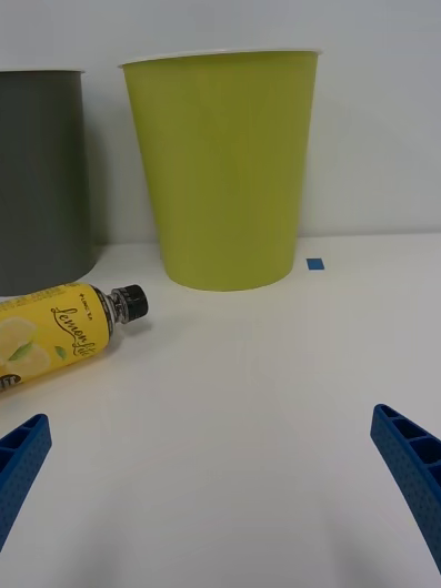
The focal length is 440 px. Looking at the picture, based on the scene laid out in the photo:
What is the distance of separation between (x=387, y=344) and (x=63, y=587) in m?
0.29

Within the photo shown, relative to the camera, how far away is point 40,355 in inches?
12.61

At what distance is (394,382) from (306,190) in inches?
13.99

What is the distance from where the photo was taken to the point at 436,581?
0.632 feet

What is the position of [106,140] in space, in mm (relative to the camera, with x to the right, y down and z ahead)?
(-154, -207, 581)

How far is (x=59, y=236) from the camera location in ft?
1.63

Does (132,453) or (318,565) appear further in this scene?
(132,453)

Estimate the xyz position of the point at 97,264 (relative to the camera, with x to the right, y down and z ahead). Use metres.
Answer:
(-0.163, -0.039, 0.575)

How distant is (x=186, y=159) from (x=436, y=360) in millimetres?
280

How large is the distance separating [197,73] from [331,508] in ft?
1.12

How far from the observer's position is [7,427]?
29.4 cm

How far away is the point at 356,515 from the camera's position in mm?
224

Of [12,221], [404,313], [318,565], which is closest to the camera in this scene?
[318,565]

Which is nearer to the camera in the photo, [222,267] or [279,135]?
[279,135]

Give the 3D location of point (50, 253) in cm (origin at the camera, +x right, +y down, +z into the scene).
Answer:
(-19.5, -4.7, 49.5)

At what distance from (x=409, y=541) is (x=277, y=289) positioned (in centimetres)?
29.7

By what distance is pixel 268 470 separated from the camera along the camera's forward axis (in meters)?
0.25

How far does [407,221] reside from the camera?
0.62 metres

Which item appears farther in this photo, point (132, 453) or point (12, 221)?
point (12, 221)

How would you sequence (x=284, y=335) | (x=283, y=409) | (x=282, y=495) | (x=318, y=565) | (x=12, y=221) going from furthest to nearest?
1. (x=12, y=221)
2. (x=284, y=335)
3. (x=283, y=409)
4. (x=282, y=495)
5. (x=318, y=565)

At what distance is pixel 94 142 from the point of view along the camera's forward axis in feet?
1.91

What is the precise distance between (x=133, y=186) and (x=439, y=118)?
41.2cm

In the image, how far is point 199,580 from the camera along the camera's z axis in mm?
196
